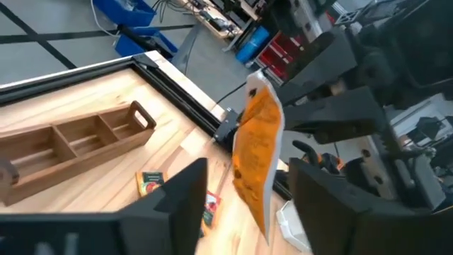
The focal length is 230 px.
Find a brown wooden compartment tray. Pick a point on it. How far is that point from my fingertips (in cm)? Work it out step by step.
Where the fingertips would meet: pixel (249, 169), depth ≈ 11.0 cm
Brown wooden compartment tray: pixel (51, 151), depth ≈ 35.4 cm
Forward = object depth − fingertip depth = 35.4 − 11.0 = 24.4 cm
Right of the fingertips ≈ -28.7 cm
Down from the fingertips ≈ 1.6 cm
Total distance = √(forward² + right² + down²) = √(24.4² + (-28.7)² + 1.6²) = 37.7 cm
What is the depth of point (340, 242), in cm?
6.5
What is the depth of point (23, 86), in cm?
39.0
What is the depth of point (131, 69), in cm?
64.2
